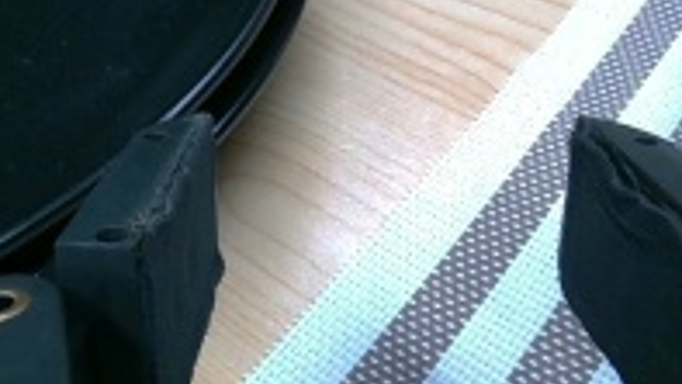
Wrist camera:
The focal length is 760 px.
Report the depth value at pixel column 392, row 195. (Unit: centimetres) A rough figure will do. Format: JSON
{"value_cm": 16}
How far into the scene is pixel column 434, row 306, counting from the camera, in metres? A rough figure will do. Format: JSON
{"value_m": 0.14}
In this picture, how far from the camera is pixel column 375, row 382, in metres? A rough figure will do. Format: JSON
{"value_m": 0.13}
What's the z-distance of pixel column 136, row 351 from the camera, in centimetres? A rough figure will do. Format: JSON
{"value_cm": 7}
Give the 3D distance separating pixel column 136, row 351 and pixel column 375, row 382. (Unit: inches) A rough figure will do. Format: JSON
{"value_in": 3}
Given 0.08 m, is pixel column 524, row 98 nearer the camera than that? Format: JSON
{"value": false}
